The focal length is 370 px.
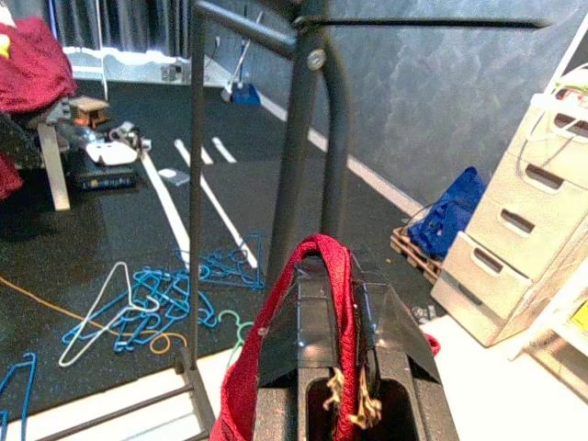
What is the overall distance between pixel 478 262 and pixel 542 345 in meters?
0.419

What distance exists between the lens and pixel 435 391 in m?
0.063

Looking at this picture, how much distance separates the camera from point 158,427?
0.820m

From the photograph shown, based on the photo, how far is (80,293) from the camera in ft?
3.480

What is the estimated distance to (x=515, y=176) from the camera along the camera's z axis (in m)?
1.171

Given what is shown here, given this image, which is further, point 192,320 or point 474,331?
point 474,331

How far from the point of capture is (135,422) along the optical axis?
820 millimetres

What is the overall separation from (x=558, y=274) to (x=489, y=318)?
0.252m

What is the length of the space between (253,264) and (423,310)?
632mm

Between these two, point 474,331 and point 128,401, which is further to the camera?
point 474,331

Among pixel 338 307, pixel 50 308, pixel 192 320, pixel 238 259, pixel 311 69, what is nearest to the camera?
pixel 338 307

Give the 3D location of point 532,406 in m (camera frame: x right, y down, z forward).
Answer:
(0.705, 0.575, 1.095)

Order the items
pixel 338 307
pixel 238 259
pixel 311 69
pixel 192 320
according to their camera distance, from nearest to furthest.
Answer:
pixel 338 307 < pixel 311 69 < pixel 192 320 < pixel 238 259

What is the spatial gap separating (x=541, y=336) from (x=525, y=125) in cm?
78.6

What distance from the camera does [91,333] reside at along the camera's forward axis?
0.960 meters

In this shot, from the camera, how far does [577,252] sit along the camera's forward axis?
112.8cm

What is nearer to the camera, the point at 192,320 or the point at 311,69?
the point at 311,69

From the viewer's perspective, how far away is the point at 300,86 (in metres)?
0.246

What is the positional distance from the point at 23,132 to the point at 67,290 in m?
0.448

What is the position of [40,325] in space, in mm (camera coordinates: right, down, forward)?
(-661, 290, 950)

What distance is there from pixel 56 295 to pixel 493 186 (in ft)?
4.560

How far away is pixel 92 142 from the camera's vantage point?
1668mm

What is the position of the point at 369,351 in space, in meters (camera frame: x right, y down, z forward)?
(0.013, 0.024, 0.065)
